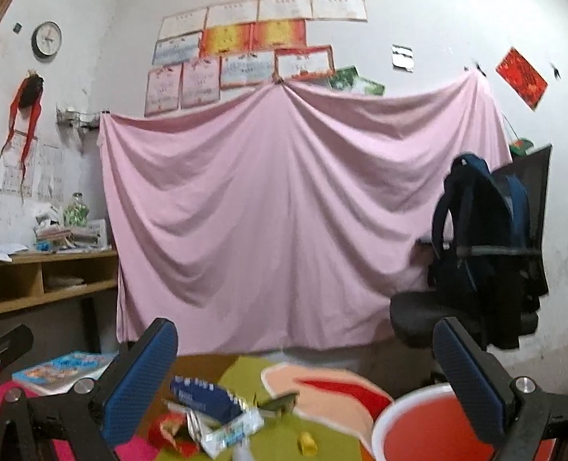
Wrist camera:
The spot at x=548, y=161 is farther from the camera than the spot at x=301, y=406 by 8 inches.
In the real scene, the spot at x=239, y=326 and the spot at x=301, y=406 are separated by 35 inches, point to point.
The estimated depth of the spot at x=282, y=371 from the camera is 18 inches.
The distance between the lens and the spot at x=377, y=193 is 46 inches.
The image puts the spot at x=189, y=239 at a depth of 47 inches.
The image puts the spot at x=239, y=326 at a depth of 47 inches.
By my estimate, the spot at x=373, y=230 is 46 inches from the camera.
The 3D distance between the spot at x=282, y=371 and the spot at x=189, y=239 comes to 34 inches.
